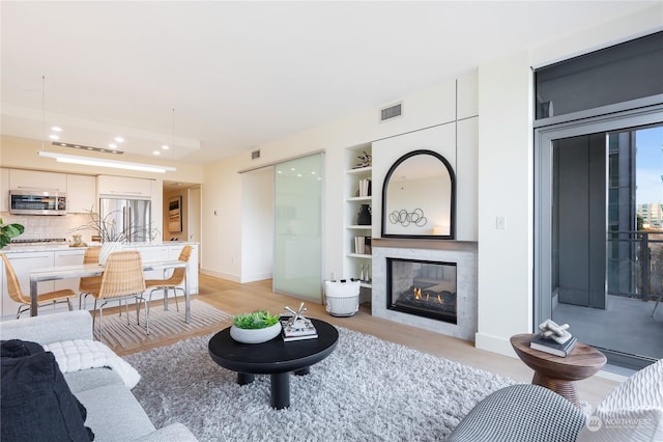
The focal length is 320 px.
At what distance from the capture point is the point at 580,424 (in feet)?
4.07

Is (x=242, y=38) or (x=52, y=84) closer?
(x=242, y=38)

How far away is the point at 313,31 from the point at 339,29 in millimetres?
211

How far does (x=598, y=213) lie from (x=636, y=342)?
1.05 meters

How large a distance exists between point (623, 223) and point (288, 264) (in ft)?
14.3

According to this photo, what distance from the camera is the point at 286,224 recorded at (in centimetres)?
562

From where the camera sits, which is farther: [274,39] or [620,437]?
[274,39]

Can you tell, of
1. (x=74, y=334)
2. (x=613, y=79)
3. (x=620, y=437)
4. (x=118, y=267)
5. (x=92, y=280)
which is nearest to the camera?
(x=620, y=437)

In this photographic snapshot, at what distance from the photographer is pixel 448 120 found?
3.49 meters

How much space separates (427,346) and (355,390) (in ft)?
3.82

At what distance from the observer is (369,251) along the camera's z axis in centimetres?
452

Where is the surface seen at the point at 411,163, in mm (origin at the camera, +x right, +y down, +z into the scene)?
(953, -682, 3783)

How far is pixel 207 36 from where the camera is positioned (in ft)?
8.65

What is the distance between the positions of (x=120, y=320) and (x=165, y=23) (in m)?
3.48

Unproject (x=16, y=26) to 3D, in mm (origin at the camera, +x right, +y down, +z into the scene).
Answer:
(-2447, -1507, 2473)

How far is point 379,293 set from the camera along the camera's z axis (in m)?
4.09

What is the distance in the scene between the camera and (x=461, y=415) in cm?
192

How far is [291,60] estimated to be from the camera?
3.04 metres

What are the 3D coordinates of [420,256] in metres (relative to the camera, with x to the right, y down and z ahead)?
(1.02, 0.41, 3.68)

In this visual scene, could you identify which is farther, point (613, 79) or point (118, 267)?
point (118, 267)

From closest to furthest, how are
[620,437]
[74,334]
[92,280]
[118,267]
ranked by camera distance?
[620,437]
[74,334]
[118,267]
[92,280]

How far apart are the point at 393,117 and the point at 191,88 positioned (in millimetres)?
2400

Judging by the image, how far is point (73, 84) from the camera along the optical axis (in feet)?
11.4
